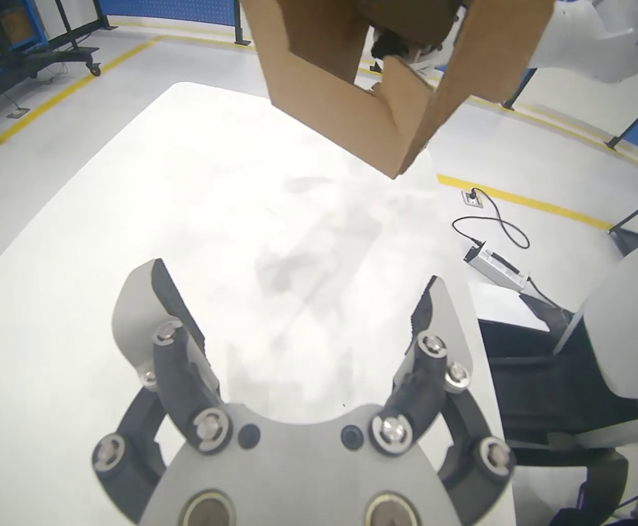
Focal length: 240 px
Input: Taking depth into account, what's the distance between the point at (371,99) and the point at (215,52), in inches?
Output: Around 118.7 in
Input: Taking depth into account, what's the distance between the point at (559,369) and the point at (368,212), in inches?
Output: Around 23.5 in
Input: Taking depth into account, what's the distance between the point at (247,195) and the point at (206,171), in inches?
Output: Around 3.3 in
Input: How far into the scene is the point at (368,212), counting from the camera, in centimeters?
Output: Around 40.2 cm
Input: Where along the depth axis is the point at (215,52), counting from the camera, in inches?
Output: Around 85.3 in
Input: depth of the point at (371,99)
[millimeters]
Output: Around 93 mm
